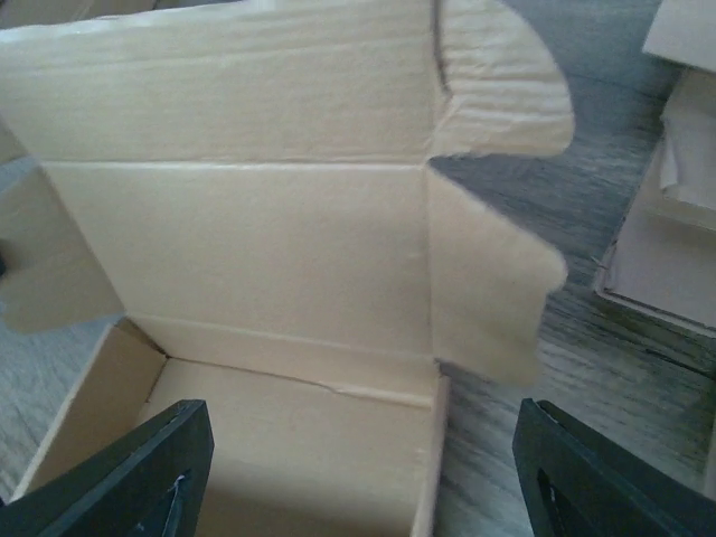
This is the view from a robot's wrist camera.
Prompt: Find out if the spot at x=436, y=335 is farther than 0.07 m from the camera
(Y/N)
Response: Y

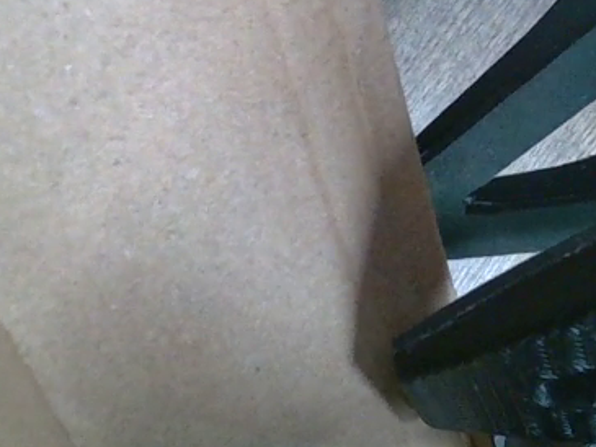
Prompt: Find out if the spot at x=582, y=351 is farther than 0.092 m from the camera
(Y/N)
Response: N

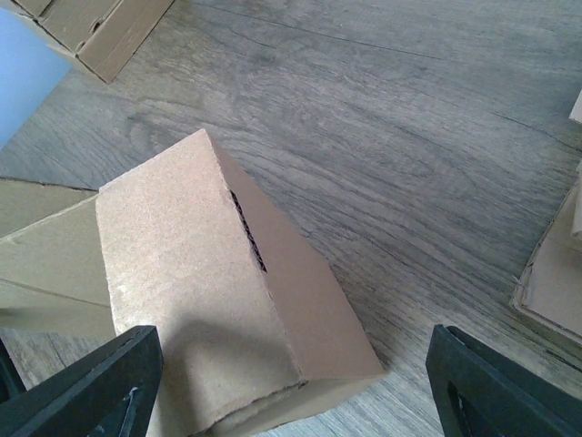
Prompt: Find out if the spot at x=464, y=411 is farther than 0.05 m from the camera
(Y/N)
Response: Y

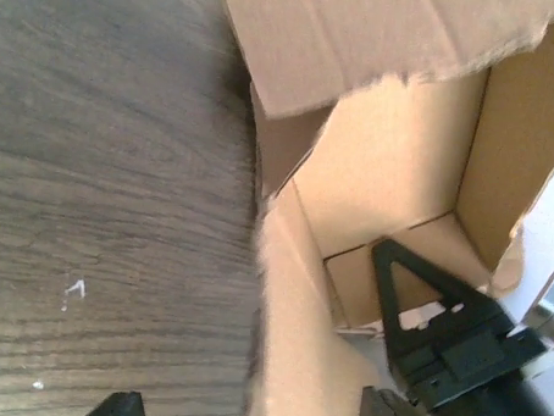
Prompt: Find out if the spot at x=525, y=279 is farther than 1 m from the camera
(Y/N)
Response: N

